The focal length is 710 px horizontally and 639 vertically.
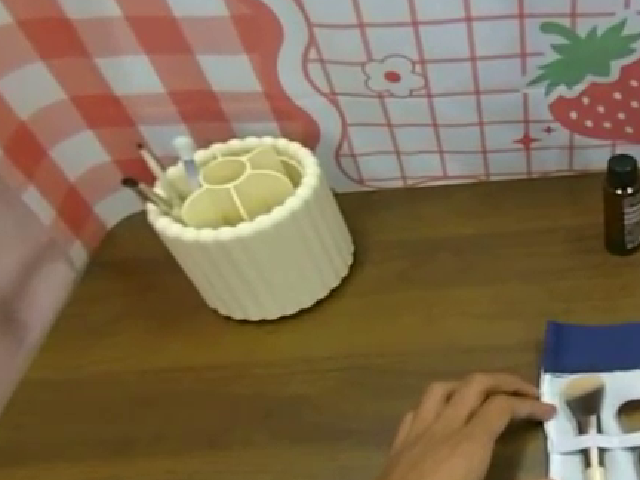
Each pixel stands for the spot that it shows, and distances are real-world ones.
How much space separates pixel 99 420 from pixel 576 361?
0.339 metres

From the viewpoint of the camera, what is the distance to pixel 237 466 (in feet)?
1.747

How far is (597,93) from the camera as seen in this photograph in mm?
560

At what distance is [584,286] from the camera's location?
1.822ft

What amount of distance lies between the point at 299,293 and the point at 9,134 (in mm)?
251

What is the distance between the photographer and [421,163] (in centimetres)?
67.3

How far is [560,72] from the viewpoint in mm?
549

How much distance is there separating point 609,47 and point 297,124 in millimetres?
280

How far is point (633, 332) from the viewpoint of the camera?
19.19 inches

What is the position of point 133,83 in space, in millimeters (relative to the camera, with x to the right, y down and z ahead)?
(-140, -140, 640)

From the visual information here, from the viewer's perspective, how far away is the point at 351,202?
0.718 metres

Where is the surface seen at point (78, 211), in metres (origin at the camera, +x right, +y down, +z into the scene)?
(-0.193, -0.029, 0.708)

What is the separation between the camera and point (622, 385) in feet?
1.541

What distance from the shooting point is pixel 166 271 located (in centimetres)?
69.2

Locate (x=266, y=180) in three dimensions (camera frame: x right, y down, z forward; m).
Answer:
(-0.036, -0.049, 0.564)

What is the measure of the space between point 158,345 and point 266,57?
0.858 feet
